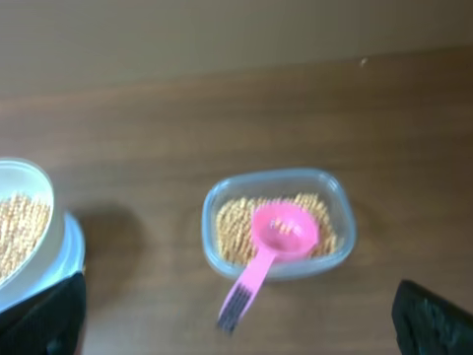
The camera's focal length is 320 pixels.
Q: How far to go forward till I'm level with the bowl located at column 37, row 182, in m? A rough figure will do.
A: ~0.27 m.
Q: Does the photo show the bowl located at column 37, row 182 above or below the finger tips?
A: Above.
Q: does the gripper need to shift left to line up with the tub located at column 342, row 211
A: Nope.
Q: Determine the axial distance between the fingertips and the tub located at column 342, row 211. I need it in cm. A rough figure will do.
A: ~23 cm.
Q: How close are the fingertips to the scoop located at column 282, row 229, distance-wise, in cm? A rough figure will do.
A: ~29 cm.
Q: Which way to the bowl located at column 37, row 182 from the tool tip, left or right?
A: Left.
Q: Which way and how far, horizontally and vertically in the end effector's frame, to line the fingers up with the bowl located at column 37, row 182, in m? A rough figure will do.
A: 0.25 m to the left; 0.09 m down.
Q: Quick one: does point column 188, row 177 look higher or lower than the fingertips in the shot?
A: Higher.
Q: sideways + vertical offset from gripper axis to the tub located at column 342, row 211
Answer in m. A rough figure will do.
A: 0.11 m to the right; 0.11 m down.
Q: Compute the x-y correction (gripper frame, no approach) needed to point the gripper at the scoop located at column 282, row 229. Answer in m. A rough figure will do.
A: 0.05 m to the right; 0.14 m down.
